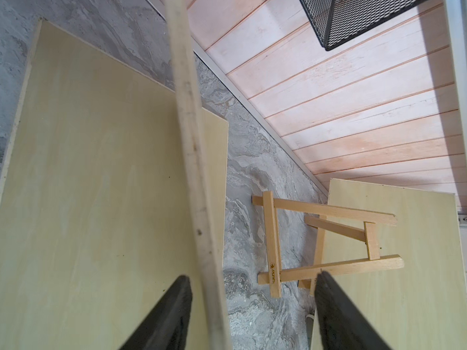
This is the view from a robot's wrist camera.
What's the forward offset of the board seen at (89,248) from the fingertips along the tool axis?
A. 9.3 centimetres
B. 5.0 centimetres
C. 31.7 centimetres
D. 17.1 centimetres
A
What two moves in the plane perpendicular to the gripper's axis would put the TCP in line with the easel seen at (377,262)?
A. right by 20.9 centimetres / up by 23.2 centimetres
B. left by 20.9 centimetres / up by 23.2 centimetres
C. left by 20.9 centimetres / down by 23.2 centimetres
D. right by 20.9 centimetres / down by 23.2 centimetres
D
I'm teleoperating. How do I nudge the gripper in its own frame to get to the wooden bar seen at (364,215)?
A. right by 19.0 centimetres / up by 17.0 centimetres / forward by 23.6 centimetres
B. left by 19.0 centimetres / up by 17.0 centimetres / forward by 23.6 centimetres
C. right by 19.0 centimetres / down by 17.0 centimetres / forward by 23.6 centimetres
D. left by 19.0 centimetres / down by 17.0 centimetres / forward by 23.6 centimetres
C
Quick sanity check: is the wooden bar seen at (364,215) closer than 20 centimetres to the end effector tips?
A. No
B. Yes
A
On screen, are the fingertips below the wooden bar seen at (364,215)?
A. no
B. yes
B
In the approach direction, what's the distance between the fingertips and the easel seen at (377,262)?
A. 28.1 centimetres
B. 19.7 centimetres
B
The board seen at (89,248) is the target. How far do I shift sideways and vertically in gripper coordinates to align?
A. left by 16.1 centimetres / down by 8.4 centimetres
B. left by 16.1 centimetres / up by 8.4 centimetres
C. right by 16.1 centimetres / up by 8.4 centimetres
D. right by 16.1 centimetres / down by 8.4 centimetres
A
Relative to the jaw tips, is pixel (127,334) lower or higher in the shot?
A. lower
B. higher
A
